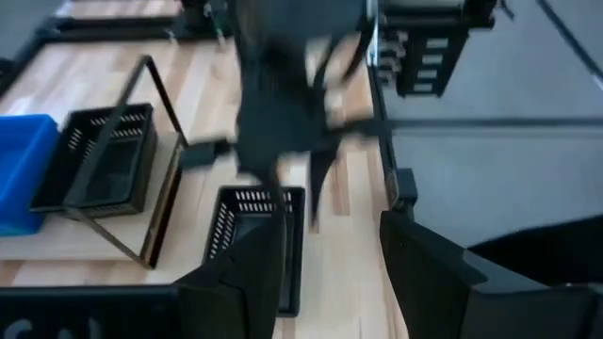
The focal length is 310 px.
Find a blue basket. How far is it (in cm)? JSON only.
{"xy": [17, 224], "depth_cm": 34.5}
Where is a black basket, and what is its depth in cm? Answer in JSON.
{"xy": [243, 208], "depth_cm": 42.2}
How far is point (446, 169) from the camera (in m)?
1.433
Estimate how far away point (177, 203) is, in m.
0.447
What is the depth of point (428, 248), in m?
0.075
